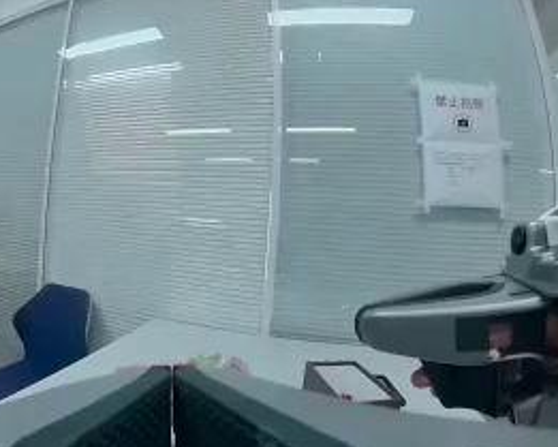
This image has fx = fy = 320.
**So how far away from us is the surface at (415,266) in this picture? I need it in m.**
1.207

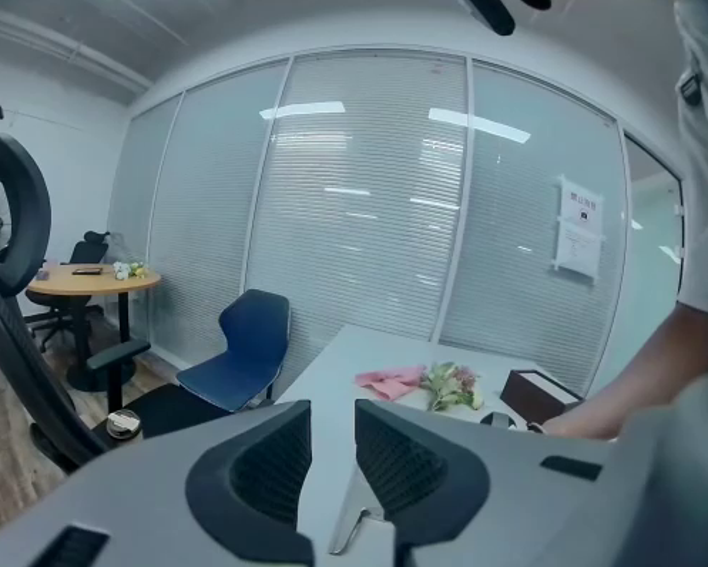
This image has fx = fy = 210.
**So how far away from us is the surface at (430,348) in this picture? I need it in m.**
0.916

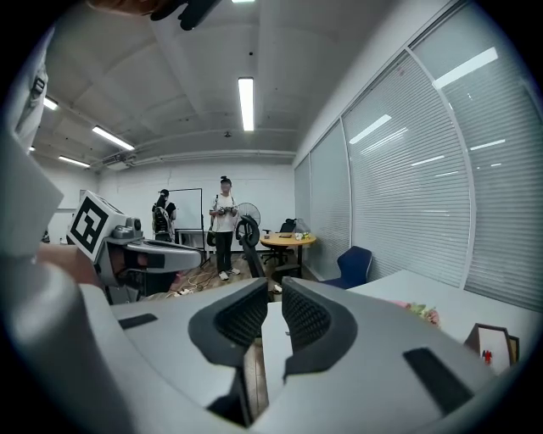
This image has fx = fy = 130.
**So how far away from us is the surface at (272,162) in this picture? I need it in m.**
3.498

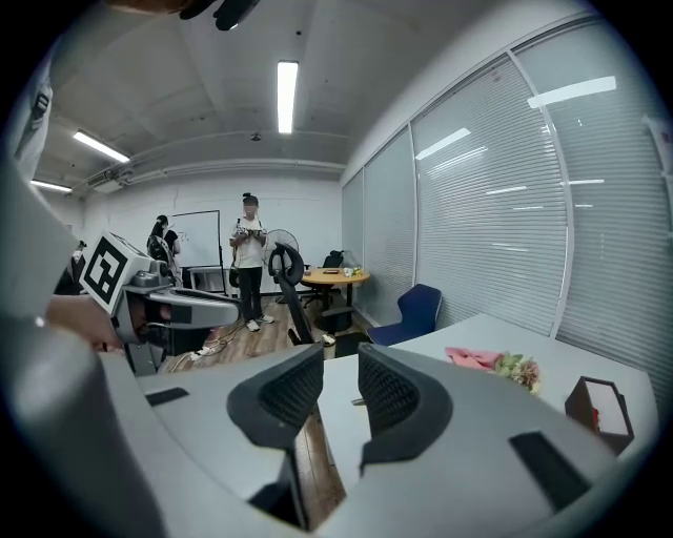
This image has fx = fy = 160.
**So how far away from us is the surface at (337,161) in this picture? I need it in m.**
3.091

